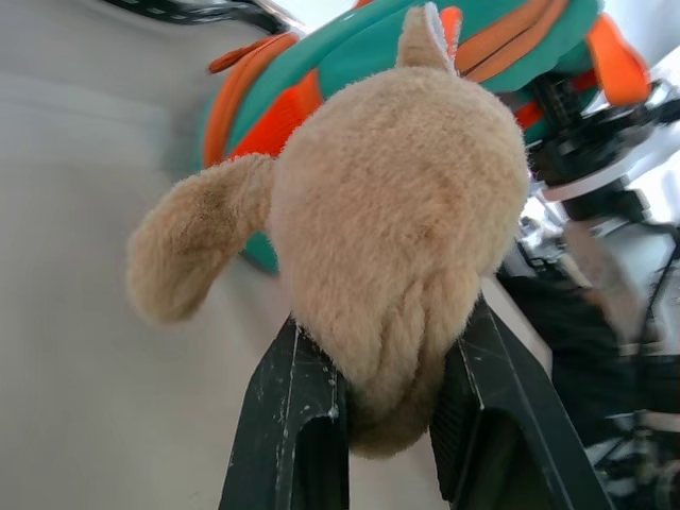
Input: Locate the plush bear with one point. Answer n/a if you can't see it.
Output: (393, 211)
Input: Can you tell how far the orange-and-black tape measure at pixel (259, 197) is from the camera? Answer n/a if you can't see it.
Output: n/a
